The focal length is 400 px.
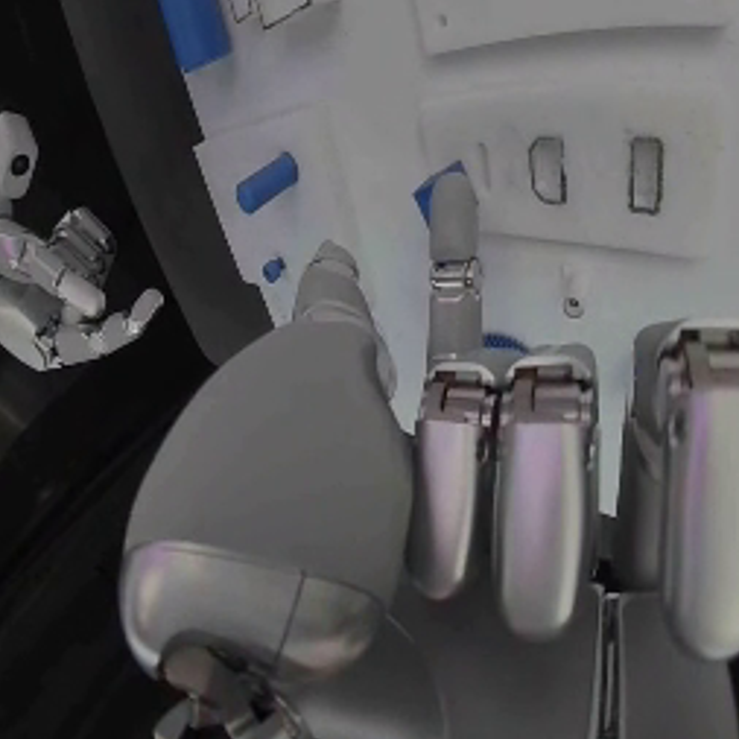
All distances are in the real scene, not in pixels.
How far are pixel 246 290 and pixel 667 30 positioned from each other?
0.333 meters

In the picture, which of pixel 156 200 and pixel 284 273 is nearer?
pixel 284 273

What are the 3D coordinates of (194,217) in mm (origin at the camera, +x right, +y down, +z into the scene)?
(-164, -109, 335)

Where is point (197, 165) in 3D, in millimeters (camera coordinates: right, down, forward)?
(-143, -130, 289)

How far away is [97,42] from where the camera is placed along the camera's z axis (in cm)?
28.7

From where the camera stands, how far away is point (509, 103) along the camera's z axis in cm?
12.6

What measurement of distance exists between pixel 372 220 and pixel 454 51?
90 mm

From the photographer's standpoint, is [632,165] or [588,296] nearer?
[632,165]

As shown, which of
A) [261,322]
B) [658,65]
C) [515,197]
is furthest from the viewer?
[261,322]

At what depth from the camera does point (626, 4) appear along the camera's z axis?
0.082m

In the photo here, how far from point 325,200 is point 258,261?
0.091 meters

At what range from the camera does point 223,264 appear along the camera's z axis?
0.345 m

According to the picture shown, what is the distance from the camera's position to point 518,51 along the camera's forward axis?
118 mm

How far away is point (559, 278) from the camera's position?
0.527 ft

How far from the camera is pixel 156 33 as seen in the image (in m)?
0.237

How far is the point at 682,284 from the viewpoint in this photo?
0.125 m

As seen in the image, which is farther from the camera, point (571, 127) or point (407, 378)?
point (407, 378)

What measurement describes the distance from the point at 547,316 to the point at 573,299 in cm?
1.8

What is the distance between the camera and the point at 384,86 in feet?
0.523

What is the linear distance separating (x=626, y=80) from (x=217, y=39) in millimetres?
210

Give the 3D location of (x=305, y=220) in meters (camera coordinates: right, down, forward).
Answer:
(-0.039, -0.070, 0.225)

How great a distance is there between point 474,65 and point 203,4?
15.8 cm

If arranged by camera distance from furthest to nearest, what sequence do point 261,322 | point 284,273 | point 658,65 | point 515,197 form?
point 261,322 > point 284,273 > point 515,197 > point 658,65
